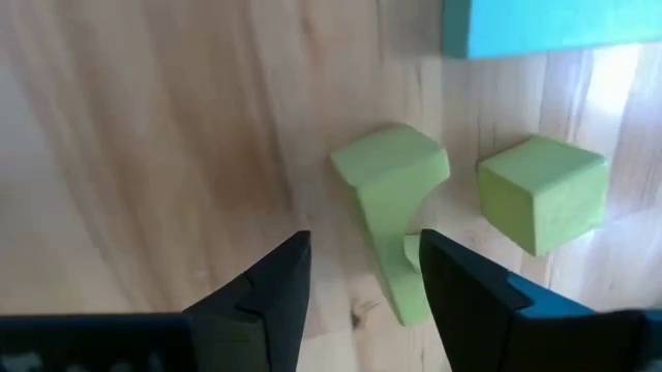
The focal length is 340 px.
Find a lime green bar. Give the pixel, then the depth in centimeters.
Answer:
(388,196), 9.4 centimeters

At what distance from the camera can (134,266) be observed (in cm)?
11.6

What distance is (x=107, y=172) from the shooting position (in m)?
0.101

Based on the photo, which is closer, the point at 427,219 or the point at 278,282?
the point at 278,282

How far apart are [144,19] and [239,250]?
3.10 inches

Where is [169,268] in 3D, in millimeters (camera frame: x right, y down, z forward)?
(-60, 29, 119)

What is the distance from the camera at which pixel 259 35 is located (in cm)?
9.8

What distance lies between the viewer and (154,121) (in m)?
0.099

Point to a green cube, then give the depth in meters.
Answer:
(539, 191), 0.112 meters

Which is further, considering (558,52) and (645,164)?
(645,164)

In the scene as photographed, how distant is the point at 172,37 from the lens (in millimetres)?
92

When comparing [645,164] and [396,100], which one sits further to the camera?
[645,164]

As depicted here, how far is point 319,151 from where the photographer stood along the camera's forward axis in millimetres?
117

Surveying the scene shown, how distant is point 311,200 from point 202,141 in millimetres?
43

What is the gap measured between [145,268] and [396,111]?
10.5 centimetres

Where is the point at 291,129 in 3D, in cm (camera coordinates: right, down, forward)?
(-1.5, -1.9, 11.2)

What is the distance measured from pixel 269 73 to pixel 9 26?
63mm

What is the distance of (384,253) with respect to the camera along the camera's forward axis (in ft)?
0.335

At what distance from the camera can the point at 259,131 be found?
0.358 feet

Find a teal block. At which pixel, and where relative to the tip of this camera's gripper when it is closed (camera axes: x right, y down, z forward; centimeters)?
(547, 25), offset (5.4, -6.8, -0.7)
